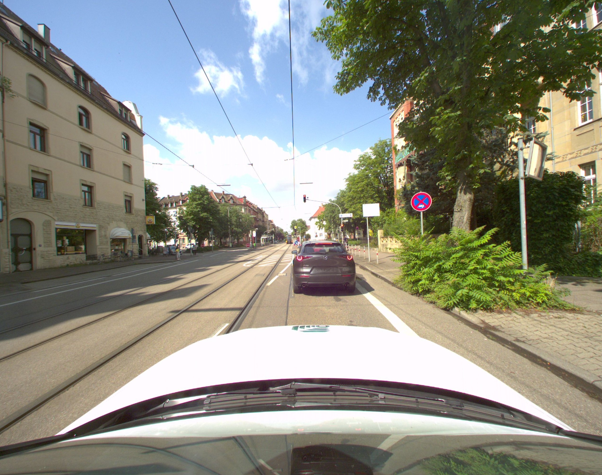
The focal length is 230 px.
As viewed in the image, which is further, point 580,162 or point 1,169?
point 1,169

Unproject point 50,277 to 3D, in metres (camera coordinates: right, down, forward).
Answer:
(-14.15, 2.27, 13.48)

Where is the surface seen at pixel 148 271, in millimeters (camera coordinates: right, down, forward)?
(-9970, 2225, 15418)

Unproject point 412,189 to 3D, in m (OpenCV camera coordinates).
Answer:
(5.95, -2.50, 12.03)

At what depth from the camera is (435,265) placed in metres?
5.47

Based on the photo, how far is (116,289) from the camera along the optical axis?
8.73 metres

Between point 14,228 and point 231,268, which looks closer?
point 231,268

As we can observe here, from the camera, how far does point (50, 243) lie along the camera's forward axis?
17810 millimetres

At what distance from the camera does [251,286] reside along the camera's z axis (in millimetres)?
7801

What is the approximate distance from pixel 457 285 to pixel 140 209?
1294 inches

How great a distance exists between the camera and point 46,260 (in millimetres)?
17463

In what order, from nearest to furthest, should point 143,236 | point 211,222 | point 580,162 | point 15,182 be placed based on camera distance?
point 580,162 → point 15,182 → point 143,236 → point 211,222

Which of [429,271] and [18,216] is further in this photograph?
[18,216]

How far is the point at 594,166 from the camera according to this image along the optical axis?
32.8 ft

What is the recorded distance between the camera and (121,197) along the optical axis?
25403 millimetres

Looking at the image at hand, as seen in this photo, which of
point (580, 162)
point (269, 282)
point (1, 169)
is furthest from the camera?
point (1, 169)

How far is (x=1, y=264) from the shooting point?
1480 centimetres

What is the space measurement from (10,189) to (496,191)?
87.9 feet

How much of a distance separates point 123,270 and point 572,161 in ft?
90.7

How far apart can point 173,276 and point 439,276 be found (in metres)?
11.4

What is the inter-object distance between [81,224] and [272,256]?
54.2 feet

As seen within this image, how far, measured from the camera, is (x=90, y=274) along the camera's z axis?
15.7 meters

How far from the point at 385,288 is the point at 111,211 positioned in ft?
91.0
